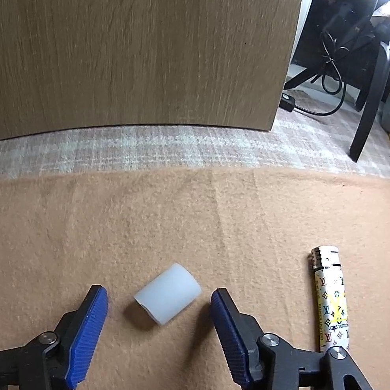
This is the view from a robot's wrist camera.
The picture puts the wooden panel at 79,46 at a depth of 13.6 cm.
Given the tan blanket at 39,243 and the surface at 190,201, the farther one from the lens is the surface at 190,201.
Of the surface at 215,112 and the patterned white lighter at 330,302, the more remote from the camera is the surface at 215,112.
A string stretched from the patterned white lighter at 330,302 to the tan blanket at 39,243 would measure 18.2 cm.
